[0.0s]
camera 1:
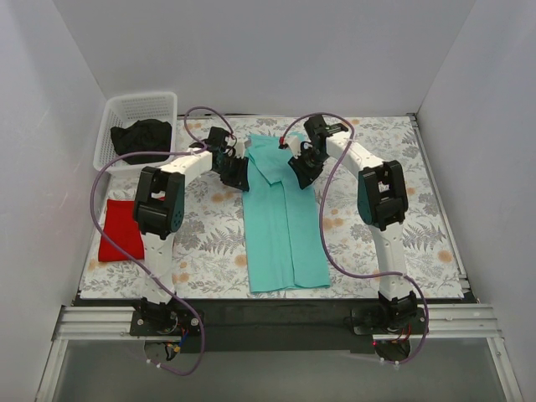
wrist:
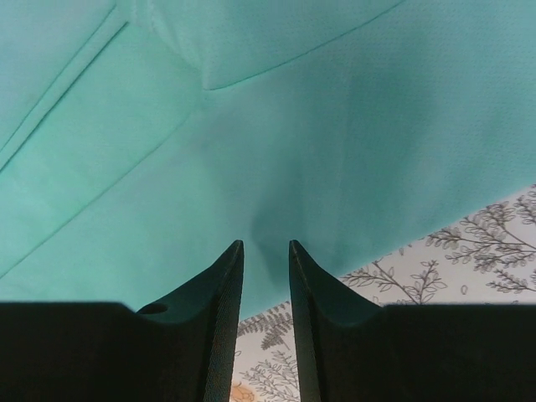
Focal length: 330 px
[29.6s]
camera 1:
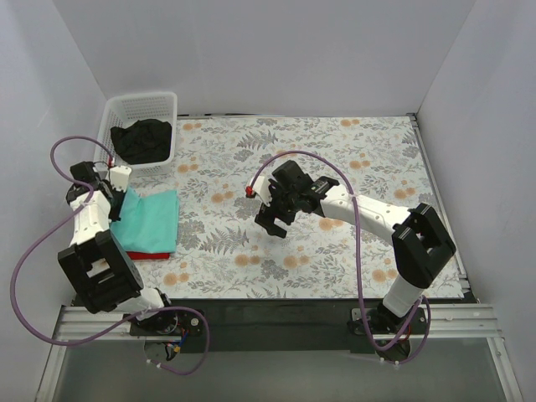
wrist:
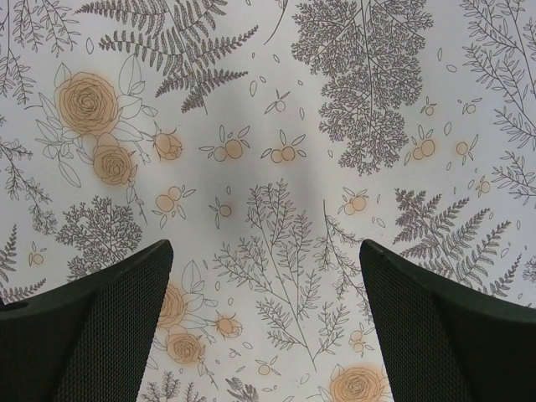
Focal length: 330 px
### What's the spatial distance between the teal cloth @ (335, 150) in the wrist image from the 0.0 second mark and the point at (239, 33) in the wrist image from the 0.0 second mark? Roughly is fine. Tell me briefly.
Close to 6 centimetres.

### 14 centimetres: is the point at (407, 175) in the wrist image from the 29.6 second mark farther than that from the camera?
Yes

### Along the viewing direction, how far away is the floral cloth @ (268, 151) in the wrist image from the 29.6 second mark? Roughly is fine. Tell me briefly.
Close to 22 centimetres.

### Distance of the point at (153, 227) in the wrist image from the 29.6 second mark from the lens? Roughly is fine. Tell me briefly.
Close to 23 centimetres.

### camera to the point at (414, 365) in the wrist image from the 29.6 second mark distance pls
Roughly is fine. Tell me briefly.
I'd say 9 centimetres.

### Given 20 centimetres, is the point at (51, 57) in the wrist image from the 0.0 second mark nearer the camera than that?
Yes

